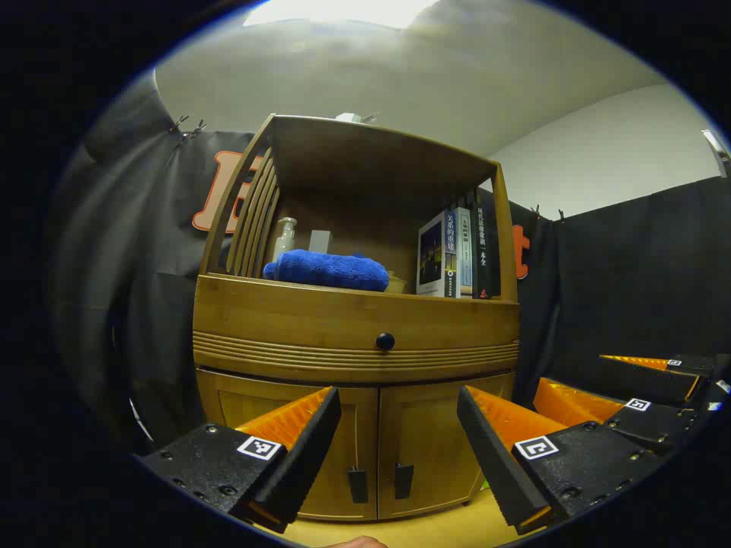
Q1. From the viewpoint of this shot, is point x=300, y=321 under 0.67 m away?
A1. yes

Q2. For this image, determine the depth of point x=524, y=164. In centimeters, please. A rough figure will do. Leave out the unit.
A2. 124

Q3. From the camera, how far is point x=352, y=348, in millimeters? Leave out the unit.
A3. 307

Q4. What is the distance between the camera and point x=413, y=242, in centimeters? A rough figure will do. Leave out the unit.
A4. 76

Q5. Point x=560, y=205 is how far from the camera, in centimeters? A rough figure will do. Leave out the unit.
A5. 93

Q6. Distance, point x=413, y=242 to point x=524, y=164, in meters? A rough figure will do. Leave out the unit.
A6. 1.26

